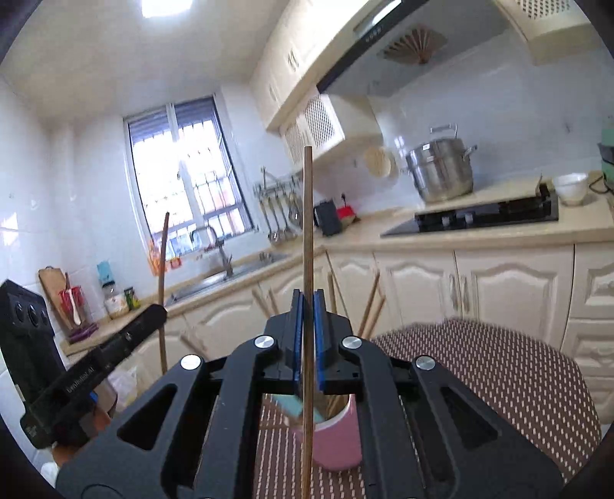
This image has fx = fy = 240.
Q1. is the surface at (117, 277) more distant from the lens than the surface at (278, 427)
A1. Yep

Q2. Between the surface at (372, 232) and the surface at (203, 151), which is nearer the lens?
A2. The surface at (372, 232)

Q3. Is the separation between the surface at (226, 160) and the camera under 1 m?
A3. Nope

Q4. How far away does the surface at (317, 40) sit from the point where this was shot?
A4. Around 0.91 m

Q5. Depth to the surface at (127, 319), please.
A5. Around 0.99 m

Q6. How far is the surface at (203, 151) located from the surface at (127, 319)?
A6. Around 1.42 m

